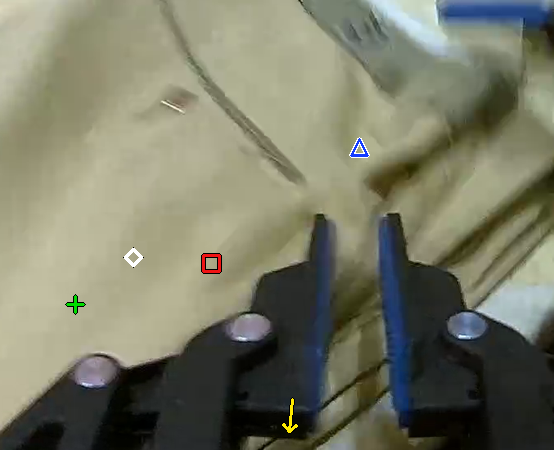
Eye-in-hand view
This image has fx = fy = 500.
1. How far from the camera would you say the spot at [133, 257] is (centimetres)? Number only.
15.4
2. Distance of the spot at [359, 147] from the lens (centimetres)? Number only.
17.5
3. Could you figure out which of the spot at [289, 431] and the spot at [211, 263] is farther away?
spot at [211, 263]
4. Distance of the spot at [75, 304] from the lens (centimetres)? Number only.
14.6
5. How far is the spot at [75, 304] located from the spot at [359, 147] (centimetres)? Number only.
11.0
